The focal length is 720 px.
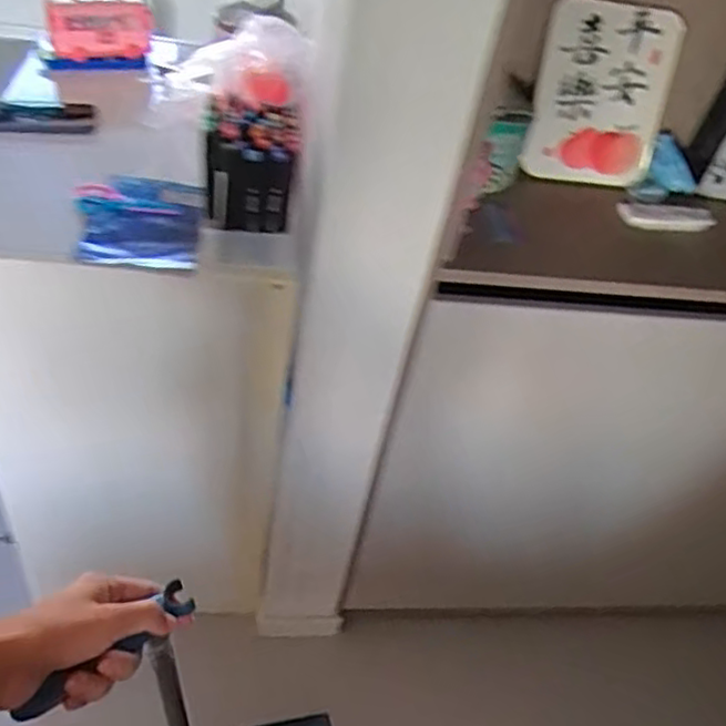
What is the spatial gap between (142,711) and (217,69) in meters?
1.169

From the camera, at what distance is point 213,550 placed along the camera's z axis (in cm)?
124.3

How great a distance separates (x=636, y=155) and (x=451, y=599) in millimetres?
838

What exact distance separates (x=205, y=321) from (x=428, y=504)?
524 mm

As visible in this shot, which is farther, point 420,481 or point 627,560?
point 627,560

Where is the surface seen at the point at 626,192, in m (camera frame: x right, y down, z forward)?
(0.377, -0.244, 1.018)

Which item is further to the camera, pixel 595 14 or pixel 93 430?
pixel 93 430

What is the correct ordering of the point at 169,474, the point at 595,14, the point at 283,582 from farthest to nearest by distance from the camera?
1. the point at 283,582
2. the point at 169,474
3. the point at 595,14

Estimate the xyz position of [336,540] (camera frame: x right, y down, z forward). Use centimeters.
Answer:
(-4.6, 30.8, 124.7)

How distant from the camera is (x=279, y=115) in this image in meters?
0.831

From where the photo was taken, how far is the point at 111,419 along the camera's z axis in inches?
41.81

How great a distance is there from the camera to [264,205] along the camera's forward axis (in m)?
0.793

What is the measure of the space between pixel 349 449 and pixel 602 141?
59.3cm

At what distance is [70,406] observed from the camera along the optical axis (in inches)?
40.83

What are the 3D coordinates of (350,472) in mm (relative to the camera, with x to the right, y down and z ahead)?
(-20, 178, 1165)

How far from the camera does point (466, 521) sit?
1.254 m

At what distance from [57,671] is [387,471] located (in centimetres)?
76.0

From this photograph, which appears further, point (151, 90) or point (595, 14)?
point (151, 90)

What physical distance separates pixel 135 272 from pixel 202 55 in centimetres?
41.6

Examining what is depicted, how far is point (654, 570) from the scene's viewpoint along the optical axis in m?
1.337

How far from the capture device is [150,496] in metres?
1.159

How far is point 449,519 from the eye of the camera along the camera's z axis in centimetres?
124.7

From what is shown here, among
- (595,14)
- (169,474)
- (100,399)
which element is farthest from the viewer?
(169,474)
